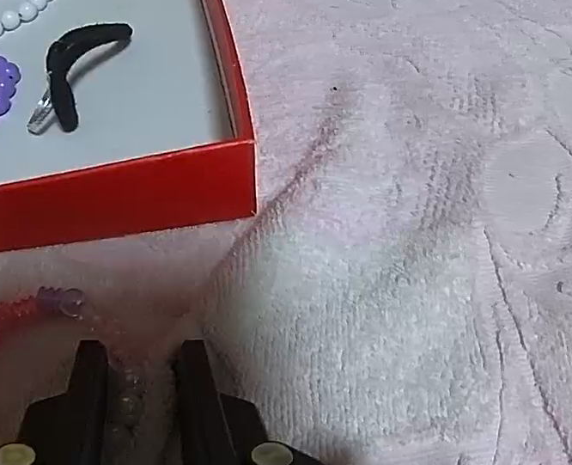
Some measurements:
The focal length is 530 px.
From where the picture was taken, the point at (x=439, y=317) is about 14 cm away.
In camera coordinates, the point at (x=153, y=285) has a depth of 14 cm.
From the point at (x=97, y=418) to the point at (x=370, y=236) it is 9 cm.
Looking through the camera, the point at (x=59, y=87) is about 17 cm away.
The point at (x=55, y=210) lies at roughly 13 cm from the camera.
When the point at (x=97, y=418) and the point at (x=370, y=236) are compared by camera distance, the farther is the point at (x=370, y=236).
